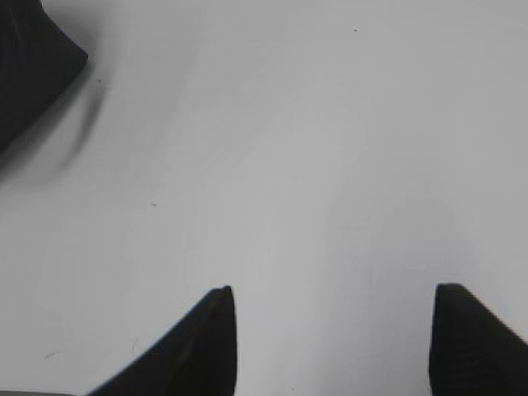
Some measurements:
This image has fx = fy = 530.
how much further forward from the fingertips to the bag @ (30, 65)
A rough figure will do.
Approximately 33 cm.
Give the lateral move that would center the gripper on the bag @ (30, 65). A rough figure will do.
Left by 23 cm.
